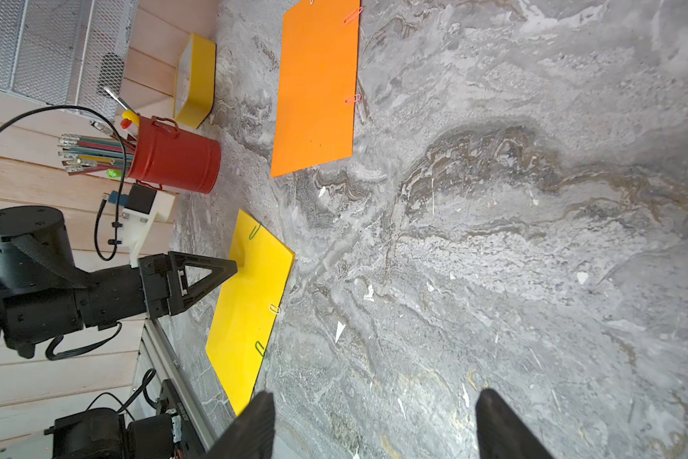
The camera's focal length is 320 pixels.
Input: Is the gripper going to be short of the orange paper sheet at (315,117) even after moving 14 centimetres in the direction it points? Reply YES or NO.
Output: YES
Input: left or right to line up w/ the orange paper sheet?
Output: left
Input: up or down, end-effector frame, gripper line to the orange paper sheet, how far
Output: 3.0 centimetres up
